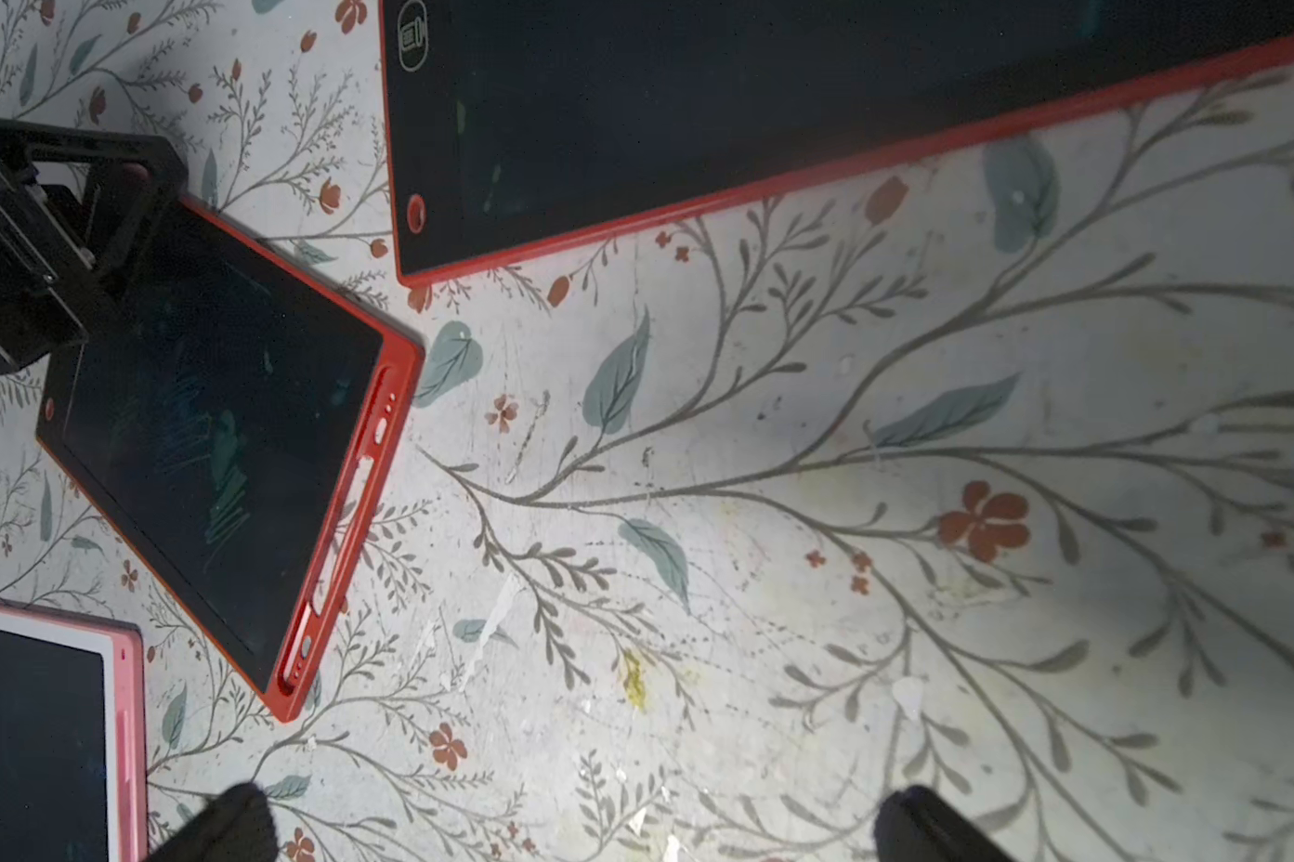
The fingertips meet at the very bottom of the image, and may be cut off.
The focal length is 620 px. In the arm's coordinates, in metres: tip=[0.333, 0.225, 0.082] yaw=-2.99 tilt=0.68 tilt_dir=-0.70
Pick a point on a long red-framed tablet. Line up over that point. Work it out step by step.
Long red-framed tablet: pixel (219, 419)
Going straight down, the gripper lands at: (722, 690)
Offset right in the image: about -0.198 m
Offset up in the image: about 0.071 m
Image right, in the arm's axes = (cos(yaw), sin(yaw)) = (cos(-2.99), sin(-2.99)) = (-0.989, -0.151)
Image up, in the arm's axes = (-sin(yaw), cos(yaw)) = (0.151, -0.989)
Move = offset right * image right + offset up * image up = -0.198 * (-0.989, -0.151) + 0.071 * (0.151, -0.989) = (0.207, -0.040) m
Target = tip + move = (0.333, 0.225) + (0.207, -0.040) = (0.540, 0.185) m
Length of the move = sqrt(0.207^2 + (-0.040)^2) = 0.211 m
Lined up already (within 0.02 m)? 0.211 >= 0.02, so no
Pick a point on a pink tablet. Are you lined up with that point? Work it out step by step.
Pink tablet: pixel (28, 806)
Going straight down, the gripper lands at: (722, 690)
Offset right in the image: about -0.371 m
Offset up in the image: about -0.113 m
Image right, in the arm's axes = (cos(yaw), sin(yaw)) = (cos(-2.99), sin(-2.99)) = (-0.989, -0.151)
Image up, in the arm's axes = (-sin(yaw), cos(yaw)) = (0.151, -0.989)
Move = offset right * image right + offset up * image up = -0.371 * (-0.989, -0.151) + (-0.113) * (0.151, -0.989) = (0.350, 0.168) m
Target = tip + move = (0.333, 0.225) + (0.350, 0.168) = (0.683, 0.393) m
Length of the move = sqrt(0.350^2 + 0.168^2) = 0.388 m
Lined up (within 0.02 m)? 0.388 >= 0.02, so no
